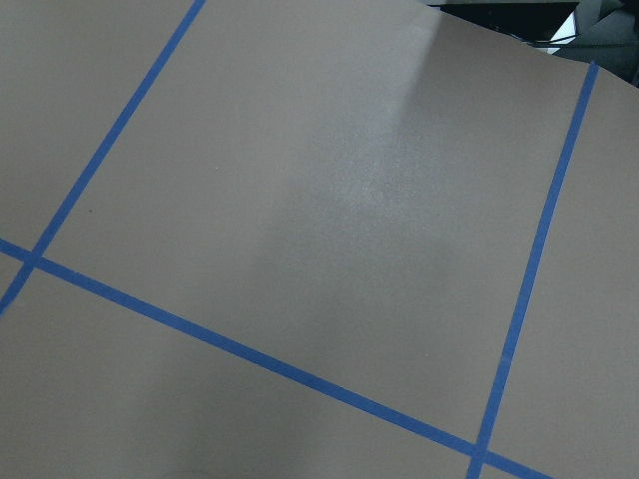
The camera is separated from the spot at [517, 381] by 39 centimetres.
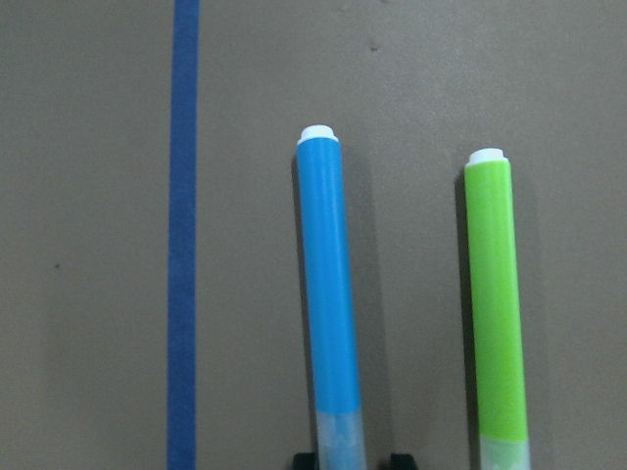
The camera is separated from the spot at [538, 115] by 17 centimetres.
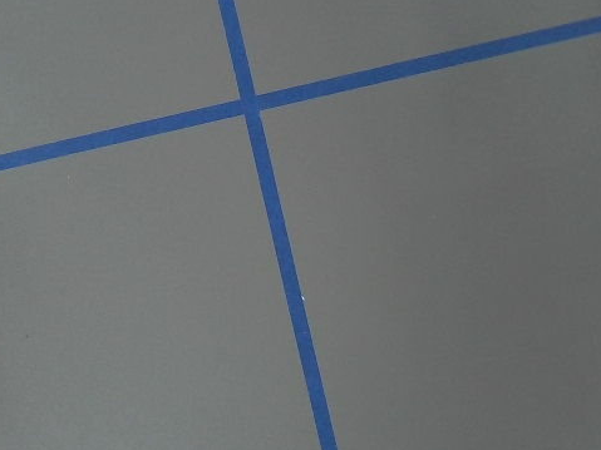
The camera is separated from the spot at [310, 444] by 38 centimetres.
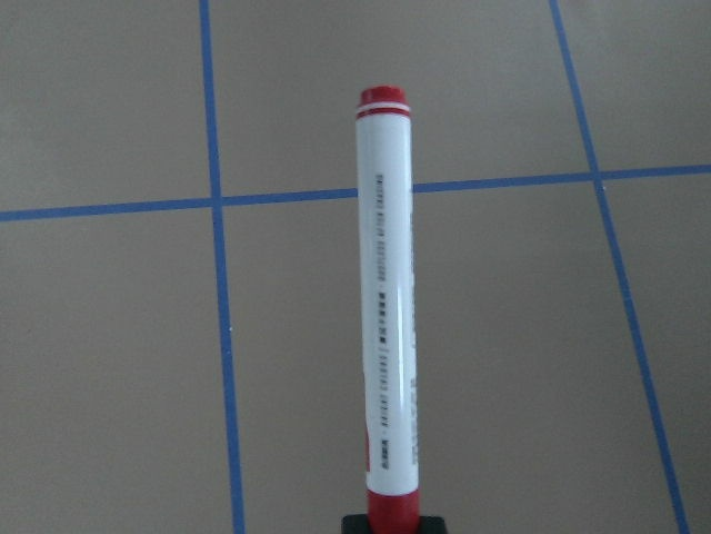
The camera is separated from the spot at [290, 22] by 57 centimetres.
